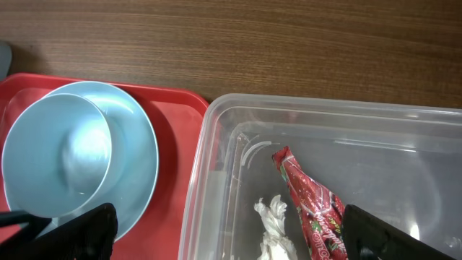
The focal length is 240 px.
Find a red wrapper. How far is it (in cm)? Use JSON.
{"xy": [320, 206], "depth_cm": 21.3}
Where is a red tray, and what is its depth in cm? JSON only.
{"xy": [175, 107], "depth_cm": 26.6}
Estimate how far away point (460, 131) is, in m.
0.18
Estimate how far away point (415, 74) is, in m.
0.24
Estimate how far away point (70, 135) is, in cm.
27.3
